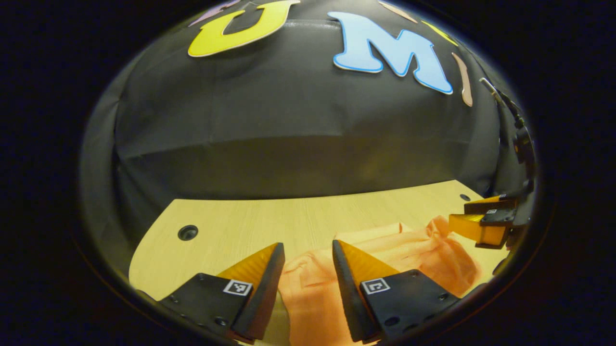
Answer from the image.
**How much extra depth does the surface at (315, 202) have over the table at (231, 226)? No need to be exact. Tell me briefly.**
Around 9 centimetres deeper.

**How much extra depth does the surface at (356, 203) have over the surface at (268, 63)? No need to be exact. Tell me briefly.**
Around 14 centimetres deeper.

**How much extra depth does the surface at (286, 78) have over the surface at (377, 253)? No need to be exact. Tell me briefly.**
Around 4 centimetres deeper.

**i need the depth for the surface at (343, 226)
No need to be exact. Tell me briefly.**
About 30 centimetres.

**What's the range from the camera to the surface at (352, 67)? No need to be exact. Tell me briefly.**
Roughly 24 centimetres.

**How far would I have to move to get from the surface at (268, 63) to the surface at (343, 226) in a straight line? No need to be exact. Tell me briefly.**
Approximately 44 centimetres.

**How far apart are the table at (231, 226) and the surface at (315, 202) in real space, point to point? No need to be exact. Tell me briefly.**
Looks like 21 centimetres.

